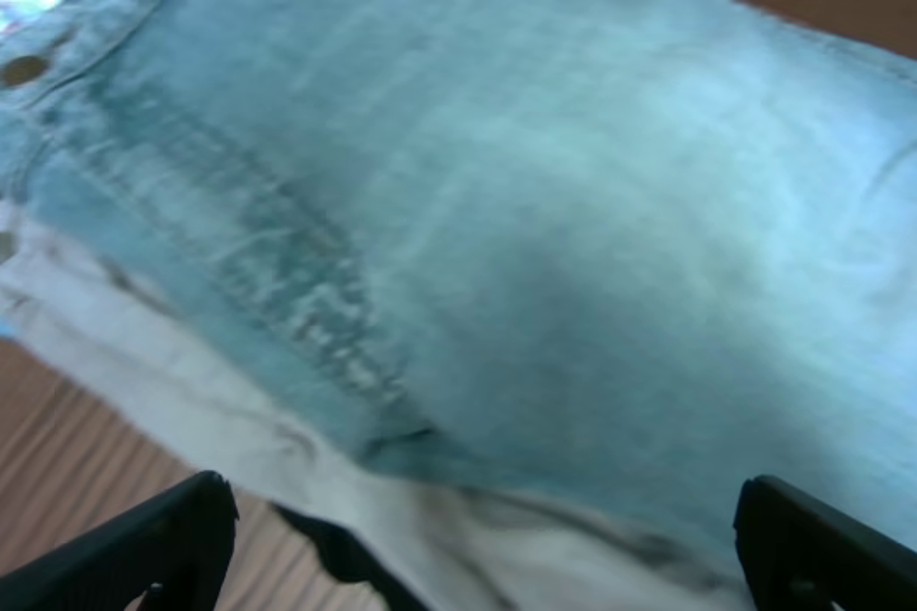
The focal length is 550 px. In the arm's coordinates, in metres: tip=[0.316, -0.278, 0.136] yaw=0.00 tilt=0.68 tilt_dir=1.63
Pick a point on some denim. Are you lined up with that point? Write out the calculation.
Denim: pixel (596, 243)
Where the gripper would land, going straight down: (496, 476)
Error right in the picture ~ 0.033 m
Error up in the picture ~ 0.076 m
Picture right, in the arm's axes = (cos(yaw), sin(yaw)) = (cos(0.00), sin(0.00)) = (1.000, 0.000)
Picture up, in the arm's axes = (-sin(yaw), cos(yaw)) = (0.000, 1.000)
Move = error right * picture right + error up * picture up = 0.033 * (1.000, 0.000) + 0.076 * (0.000, 1.000) = (0.033, 0.076) m
Target = tip + move = (0.316, -0.278) + (0.033, 0.076) = (0.349, -0.202) m
Length of the move = sqrt(0.033**2 + 0.076**2) = 0.083 m
Lined up (within 0.02 m)? 0.083 >= 0.02, so no
